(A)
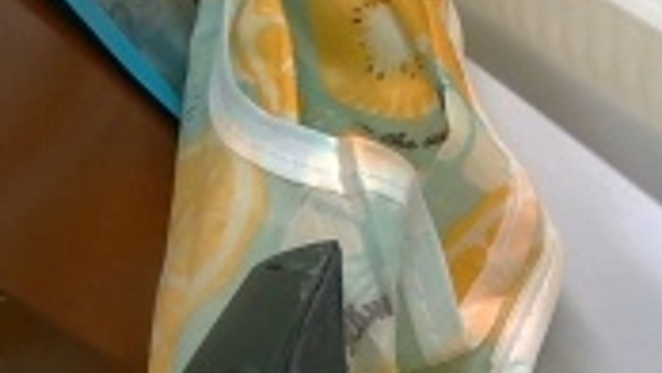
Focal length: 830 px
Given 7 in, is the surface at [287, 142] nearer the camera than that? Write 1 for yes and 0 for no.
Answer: 1
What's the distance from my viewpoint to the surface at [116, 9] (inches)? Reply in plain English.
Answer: 6.2 in, roughly.
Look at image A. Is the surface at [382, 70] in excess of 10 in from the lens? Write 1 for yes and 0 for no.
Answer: 0
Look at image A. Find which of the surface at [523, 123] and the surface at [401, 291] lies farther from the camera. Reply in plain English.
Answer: The surface at [523, 123] is the farther one.
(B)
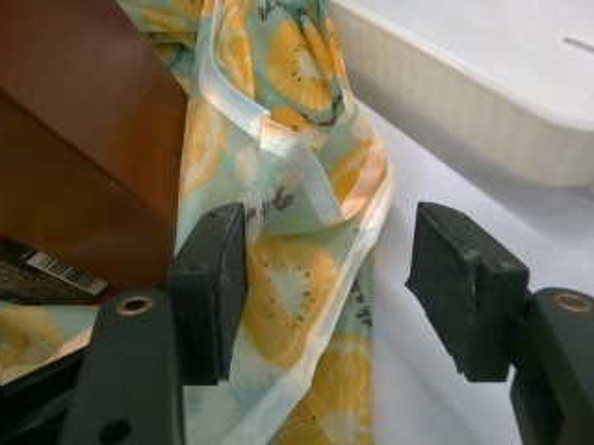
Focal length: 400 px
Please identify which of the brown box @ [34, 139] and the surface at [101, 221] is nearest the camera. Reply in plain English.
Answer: I'd say the brown box @ [34, 139].
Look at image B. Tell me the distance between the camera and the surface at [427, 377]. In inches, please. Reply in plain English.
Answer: About 5.0 in from the camera.
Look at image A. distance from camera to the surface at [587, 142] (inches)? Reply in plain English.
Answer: 7.3 in, roughly.
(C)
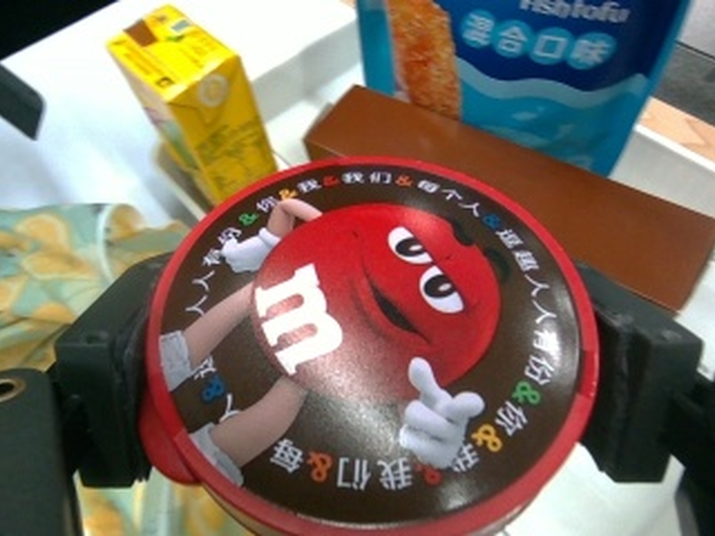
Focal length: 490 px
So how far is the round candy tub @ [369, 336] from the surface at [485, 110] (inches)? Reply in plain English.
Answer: My estimate is 7.8 in.
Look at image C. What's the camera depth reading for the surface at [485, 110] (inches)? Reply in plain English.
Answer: It's about 9.5 in away.
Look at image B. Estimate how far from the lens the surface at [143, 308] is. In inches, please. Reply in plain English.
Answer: The depth is 2.7 in.
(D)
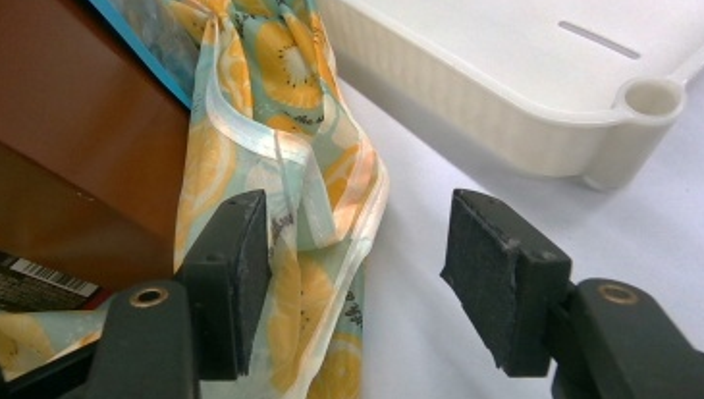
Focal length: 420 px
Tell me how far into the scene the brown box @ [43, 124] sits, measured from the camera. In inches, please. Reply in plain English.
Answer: The brown box @ [43, 124] sits about 3.5 in away.
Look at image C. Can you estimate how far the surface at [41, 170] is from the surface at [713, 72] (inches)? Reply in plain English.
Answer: My estimate is 60.4 in.
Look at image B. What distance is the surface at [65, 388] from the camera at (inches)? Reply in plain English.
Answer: Roughly 2.6 in from the viewpoint.
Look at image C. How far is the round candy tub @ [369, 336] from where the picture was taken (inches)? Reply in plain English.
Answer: Roughly 2.8 in.
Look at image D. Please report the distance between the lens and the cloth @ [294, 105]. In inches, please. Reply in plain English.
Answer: Depth: 6.7 in.
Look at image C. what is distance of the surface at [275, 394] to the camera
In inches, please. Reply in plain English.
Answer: Depth: 2.6 in.
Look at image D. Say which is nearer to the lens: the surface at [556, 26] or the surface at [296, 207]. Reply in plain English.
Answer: Looks like the surface at [296, 207].
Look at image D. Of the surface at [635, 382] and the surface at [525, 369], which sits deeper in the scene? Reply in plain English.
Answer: That's the surface at [525, 369].
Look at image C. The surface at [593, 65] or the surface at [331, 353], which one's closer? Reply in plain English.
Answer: The surface at [331, 353], it seems.
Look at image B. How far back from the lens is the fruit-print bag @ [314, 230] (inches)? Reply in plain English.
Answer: Approximately 5.2 in.
